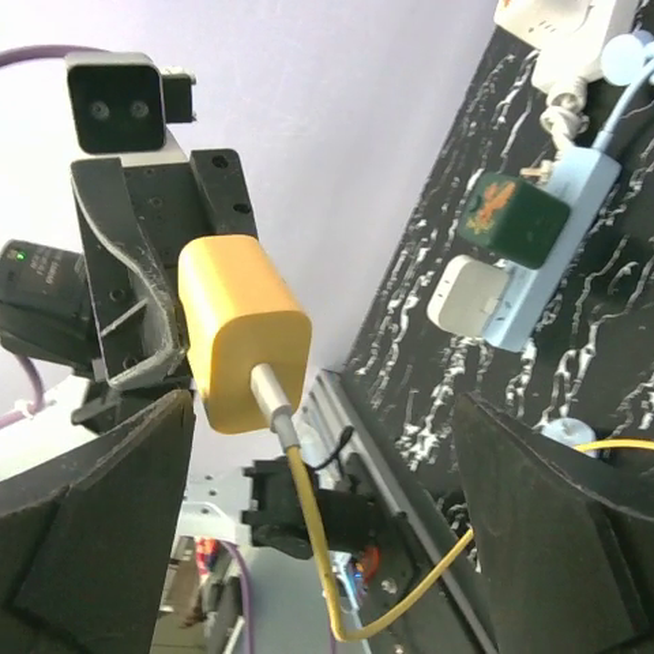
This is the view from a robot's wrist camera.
range to the yellow plug from gripper tips: 3.3 centimeters
